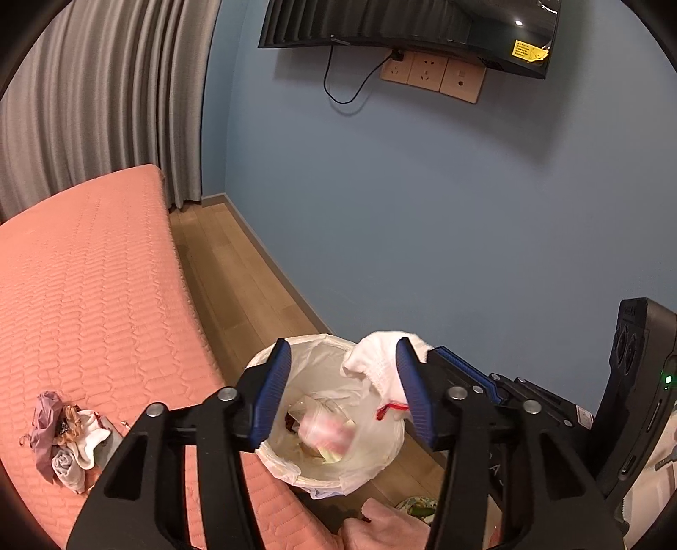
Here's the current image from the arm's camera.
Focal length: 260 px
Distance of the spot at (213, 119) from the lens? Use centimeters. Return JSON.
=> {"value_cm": 118.3}
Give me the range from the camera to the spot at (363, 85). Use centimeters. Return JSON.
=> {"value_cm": 51.8}
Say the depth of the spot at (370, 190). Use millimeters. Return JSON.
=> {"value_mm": 629}
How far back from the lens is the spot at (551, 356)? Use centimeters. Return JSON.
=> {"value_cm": 37.9}
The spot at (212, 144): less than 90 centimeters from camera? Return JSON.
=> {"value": false}
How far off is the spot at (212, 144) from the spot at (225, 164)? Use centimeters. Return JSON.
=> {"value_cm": 16.7}
